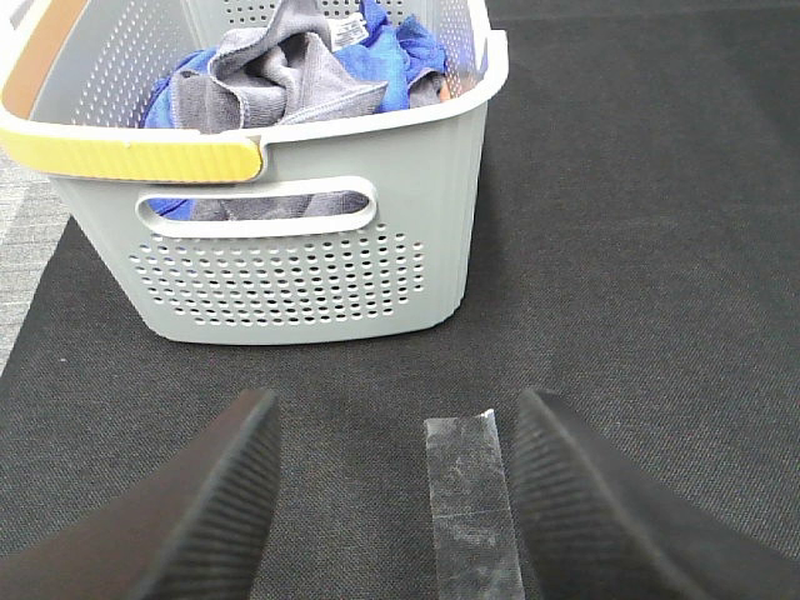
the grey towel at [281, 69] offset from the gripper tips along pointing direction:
32.2 cm.
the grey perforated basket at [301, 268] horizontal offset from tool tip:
Left by 5.2 cm.
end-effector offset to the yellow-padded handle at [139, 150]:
Left by 11.5 cm, up by 2.4 cm and forward by 18.6 cm.
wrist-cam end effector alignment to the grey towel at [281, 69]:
Left by 7.0 cm and up by 5.3 cm.
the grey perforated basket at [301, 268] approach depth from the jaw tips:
23.4 cm.
